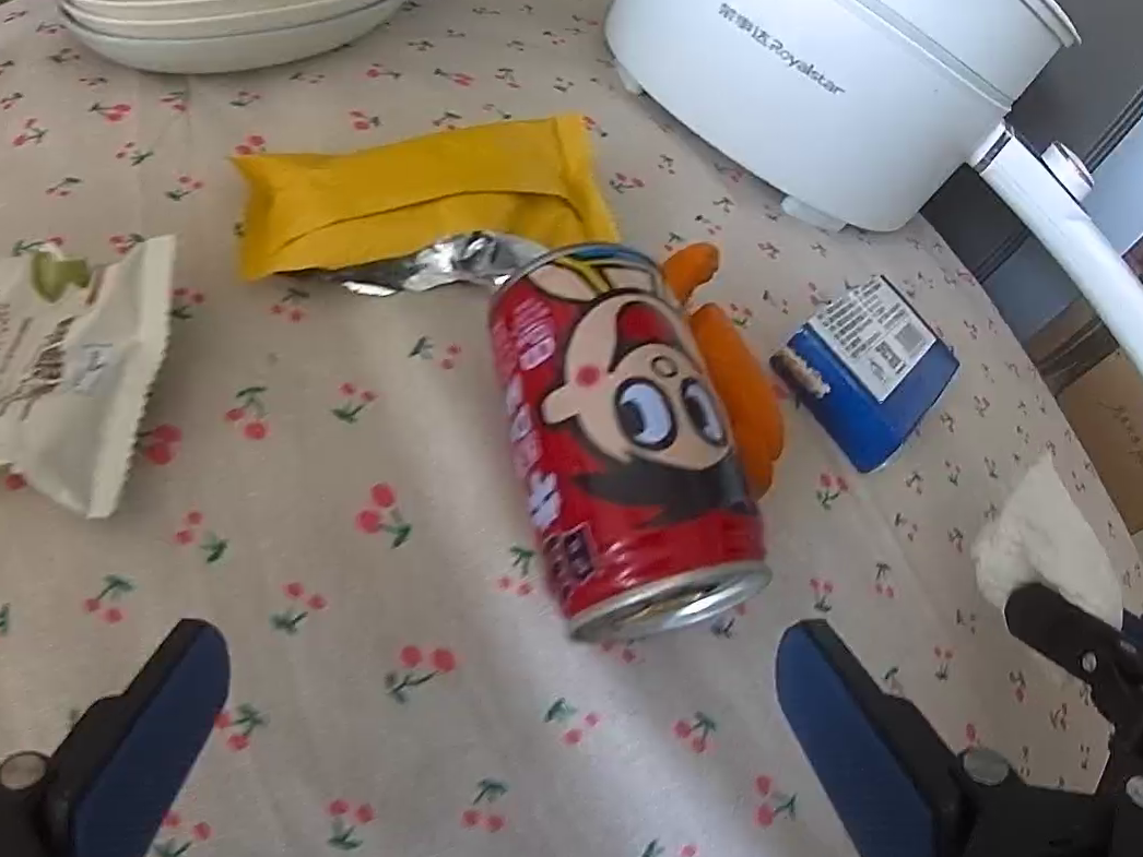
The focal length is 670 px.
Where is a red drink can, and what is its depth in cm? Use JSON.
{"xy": [623, 450], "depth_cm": 13.3}
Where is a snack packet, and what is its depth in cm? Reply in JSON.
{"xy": [27, 366], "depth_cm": 15.5}
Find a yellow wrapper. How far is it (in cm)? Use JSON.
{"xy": [514, 179], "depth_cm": 20.5}
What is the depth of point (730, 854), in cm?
14.0
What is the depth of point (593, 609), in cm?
12.9
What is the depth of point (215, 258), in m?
0.195
